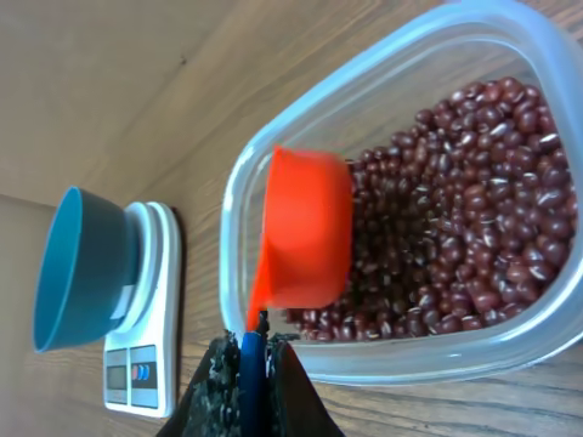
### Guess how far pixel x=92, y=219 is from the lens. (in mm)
347 millimetres

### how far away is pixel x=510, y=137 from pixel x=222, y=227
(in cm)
13.3 centimetres

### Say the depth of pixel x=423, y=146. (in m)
0.176 metres

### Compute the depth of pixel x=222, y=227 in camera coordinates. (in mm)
206 millimetres

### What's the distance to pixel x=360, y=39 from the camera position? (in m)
0.271 metres

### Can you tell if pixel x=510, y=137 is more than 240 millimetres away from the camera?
no

